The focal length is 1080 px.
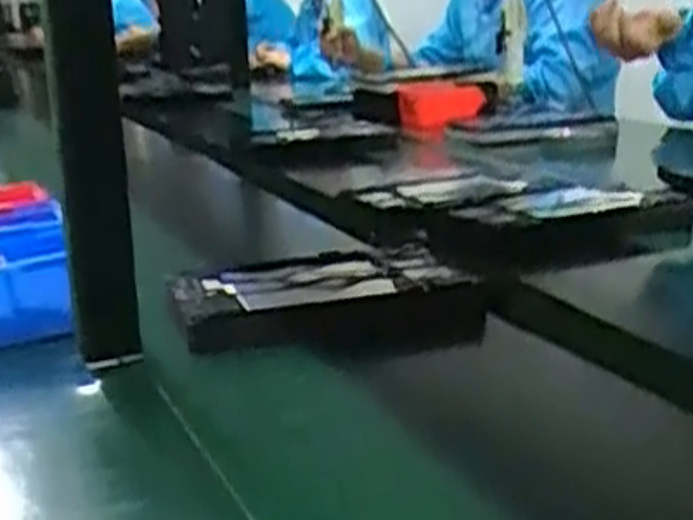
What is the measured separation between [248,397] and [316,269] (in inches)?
8.99

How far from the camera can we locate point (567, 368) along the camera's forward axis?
0.770 metres

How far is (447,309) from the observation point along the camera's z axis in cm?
89.2

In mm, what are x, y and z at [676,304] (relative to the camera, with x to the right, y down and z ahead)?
(439, 59, 1450)

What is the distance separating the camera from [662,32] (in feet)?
4.152

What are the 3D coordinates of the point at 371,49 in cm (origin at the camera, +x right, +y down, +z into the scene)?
(5.7, -47.5, 246.0)

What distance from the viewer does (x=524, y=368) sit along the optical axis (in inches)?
31.83

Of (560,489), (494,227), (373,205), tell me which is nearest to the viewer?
(560,489)

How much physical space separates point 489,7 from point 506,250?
1208 millimetres

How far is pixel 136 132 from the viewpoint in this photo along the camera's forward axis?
7.635 feet

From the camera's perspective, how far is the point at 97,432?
67.4cm

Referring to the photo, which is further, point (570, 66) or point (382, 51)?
point (382, 51)

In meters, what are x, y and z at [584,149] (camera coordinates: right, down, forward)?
(0.356, -0.164, 1.631)

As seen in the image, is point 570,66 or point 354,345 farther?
point 570,66

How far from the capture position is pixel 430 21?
241.4 cm

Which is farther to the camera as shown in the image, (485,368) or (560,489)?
(485,368)

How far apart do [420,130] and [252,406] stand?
113.6cm

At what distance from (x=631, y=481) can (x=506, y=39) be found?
1.197 m

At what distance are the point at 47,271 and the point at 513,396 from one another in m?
0.367

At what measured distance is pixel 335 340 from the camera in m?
0.864

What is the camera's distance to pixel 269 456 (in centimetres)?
73.0

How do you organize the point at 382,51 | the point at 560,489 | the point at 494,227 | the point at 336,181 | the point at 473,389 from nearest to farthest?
the point at 560,489
the point at 473,389
the point at 494,227
the point at 336,181
the point at 382,51

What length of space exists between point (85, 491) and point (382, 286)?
37.8 cm
